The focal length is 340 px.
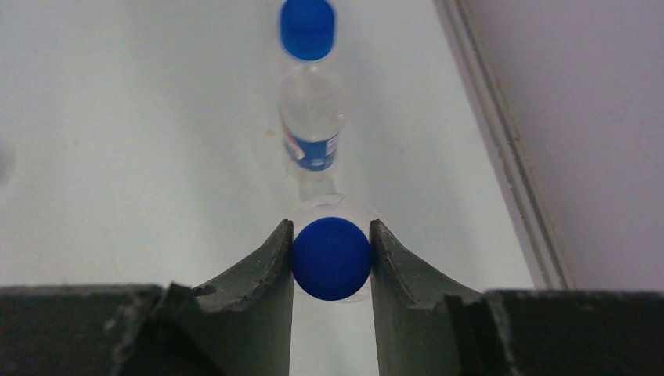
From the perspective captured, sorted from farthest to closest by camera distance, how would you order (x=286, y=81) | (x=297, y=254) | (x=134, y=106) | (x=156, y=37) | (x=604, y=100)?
1. (x=156, y=37)
2. (x=134, y=106)
3. (x=604, y=100)
4. (x=286, y=81)
5. (x=297, y=254)

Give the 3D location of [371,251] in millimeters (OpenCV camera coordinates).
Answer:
(13, 23, 124)

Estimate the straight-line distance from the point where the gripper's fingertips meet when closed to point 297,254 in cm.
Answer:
3.3

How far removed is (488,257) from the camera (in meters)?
0.381

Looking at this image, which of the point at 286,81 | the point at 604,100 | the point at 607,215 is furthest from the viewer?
the point at 607,215

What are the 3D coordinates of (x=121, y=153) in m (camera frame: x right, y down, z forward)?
(-0.245, -0.041, 0.383)

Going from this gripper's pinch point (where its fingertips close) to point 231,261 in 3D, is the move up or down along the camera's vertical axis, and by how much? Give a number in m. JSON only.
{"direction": "down", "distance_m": 0.060}

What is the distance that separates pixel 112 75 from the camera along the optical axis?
40.9cm

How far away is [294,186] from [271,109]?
0.332ft

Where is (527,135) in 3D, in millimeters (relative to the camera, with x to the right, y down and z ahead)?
(259, -71, 451)

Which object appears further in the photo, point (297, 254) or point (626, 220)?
point (626, 220)

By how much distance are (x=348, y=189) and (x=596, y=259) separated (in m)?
0.301

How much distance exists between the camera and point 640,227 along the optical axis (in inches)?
13.15

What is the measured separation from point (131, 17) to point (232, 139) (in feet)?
0.725

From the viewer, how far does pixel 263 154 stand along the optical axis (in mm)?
394

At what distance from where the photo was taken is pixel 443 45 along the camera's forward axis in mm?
452

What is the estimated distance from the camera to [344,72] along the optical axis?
431 mm

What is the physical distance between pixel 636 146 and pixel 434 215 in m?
0.202

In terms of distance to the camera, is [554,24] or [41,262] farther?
[554,24]

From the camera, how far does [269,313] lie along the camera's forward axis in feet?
0.283

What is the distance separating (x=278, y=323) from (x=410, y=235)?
0.303m

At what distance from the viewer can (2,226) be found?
1.160ft

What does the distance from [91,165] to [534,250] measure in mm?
528

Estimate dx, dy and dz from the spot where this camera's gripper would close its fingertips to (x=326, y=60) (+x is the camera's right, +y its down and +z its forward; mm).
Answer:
(-4, -92, 47)

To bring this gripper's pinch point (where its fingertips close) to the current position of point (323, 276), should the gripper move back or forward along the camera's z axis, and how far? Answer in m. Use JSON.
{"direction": "back", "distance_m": 0.032}

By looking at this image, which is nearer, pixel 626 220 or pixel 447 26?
pixel 626 220

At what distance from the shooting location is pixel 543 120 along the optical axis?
0.423 meters
